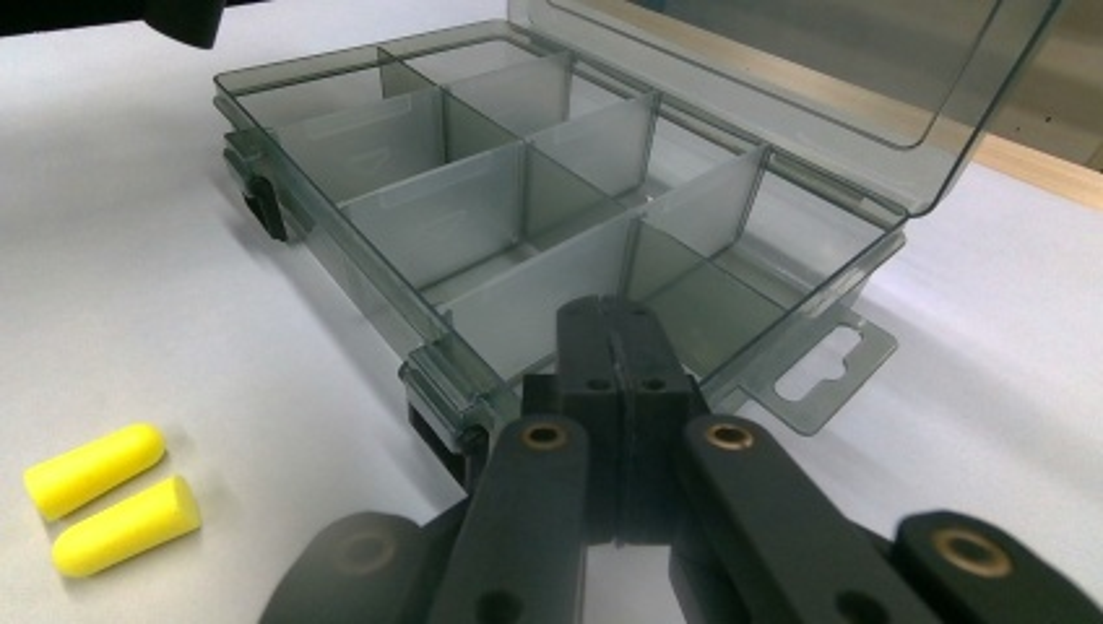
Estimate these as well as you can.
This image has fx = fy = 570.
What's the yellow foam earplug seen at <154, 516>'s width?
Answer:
approximately 10 millimetres
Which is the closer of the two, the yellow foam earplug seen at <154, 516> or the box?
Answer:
the yellow foam earplug
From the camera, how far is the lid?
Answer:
approximately 152 millimetres
